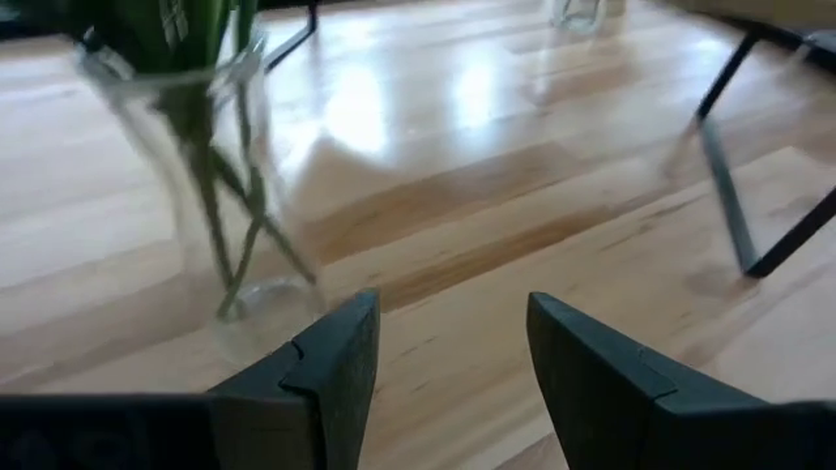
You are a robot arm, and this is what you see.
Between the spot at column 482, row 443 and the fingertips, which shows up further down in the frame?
the spot at column 482, row 443

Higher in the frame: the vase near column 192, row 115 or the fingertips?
the vase near column 192, row 115

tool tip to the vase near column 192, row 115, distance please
0.091m

